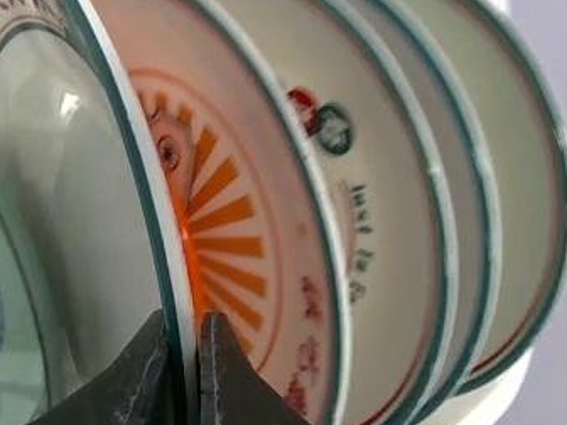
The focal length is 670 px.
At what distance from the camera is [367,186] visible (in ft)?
0.750

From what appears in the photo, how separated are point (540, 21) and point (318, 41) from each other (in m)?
0.270

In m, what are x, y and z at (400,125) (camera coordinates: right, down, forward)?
(0.034, -0.025, 0.198)

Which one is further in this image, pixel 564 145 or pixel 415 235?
pixel 564 145

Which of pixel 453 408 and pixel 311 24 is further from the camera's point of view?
pixel 453 408

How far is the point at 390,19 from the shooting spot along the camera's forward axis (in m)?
0.212

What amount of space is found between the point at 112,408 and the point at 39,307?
9.2 cm

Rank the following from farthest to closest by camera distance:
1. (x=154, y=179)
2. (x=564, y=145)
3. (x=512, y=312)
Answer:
1. (x=512, y=312)
2. (x=564, y=145)
3. (x=154, y=179)

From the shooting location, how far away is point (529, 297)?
0.254 m

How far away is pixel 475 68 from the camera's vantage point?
0.254 metres

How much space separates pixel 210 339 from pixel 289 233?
0.218ft

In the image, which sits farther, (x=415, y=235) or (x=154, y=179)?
(x=415, y=235)

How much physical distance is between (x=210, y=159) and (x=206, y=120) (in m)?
0.013

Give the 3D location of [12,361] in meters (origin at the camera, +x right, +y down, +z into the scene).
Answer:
(-0.084, 0.047, 0.198)

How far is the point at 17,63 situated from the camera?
0.185 metres

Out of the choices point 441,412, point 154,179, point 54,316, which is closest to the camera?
point 154,179

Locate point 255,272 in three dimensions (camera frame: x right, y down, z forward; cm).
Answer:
(-0.9, 1.9, 20.3)

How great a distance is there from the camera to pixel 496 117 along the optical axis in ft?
0.835

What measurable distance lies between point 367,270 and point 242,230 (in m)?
0.056

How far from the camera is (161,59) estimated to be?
0.204 metres

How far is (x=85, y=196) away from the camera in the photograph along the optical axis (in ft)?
0.580

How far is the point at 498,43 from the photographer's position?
0.790 feet

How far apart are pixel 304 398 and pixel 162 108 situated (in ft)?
0.332
